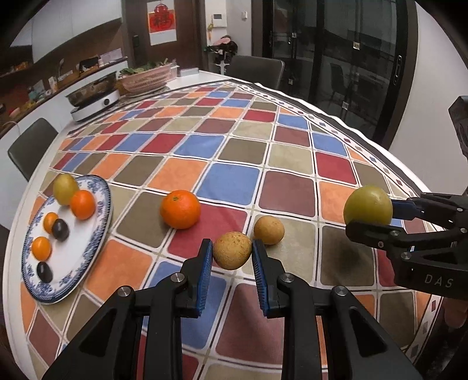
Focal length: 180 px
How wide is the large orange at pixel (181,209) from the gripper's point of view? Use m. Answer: 0.039
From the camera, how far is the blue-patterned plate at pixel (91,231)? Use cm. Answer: 16.9
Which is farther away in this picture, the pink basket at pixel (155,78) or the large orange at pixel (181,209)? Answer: pink basket
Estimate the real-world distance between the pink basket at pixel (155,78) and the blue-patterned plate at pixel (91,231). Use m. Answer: 0.655
